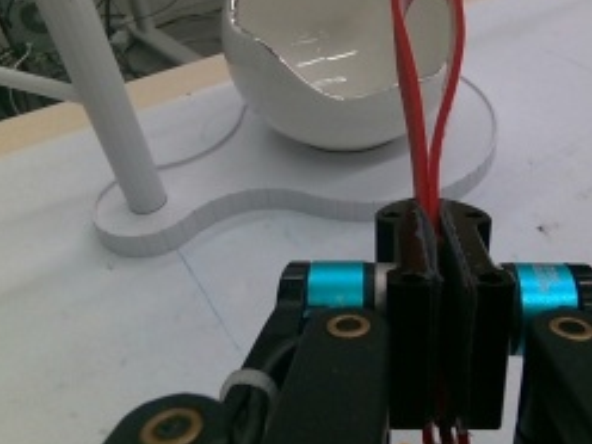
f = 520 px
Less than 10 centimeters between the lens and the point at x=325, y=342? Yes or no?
yes
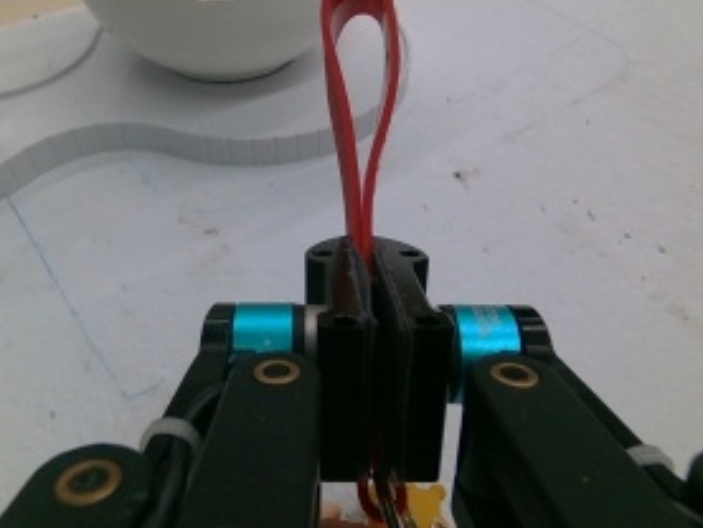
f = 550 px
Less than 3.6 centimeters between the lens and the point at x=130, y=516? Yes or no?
no
